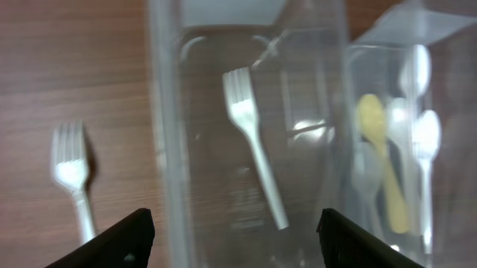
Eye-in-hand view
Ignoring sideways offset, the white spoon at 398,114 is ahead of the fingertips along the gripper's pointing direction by 18.2 cm.
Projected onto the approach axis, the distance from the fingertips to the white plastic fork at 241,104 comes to 17.1 cm.
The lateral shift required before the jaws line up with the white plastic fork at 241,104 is 0.3 cm right.
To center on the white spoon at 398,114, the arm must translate right.
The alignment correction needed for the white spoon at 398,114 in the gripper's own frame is 18.0 cm right and 2.6 cm down.
